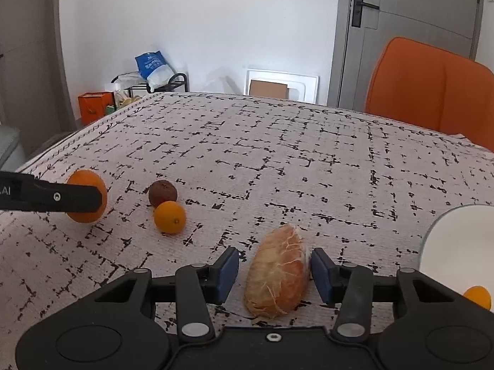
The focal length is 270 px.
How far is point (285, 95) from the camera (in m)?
1.587
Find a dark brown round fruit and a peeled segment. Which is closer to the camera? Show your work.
Dark brown round fruit: pixel (160, 192), depth ≈ 20.2 cm
Peeled segment: pixel (279, 272), depth ≈ 12.0 cm
Depths: 12.0 < 20.2
Closer: peeled segment
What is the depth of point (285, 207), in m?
0.218
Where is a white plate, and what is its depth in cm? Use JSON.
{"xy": [488, 246], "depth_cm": 15.8}
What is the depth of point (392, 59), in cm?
54.0
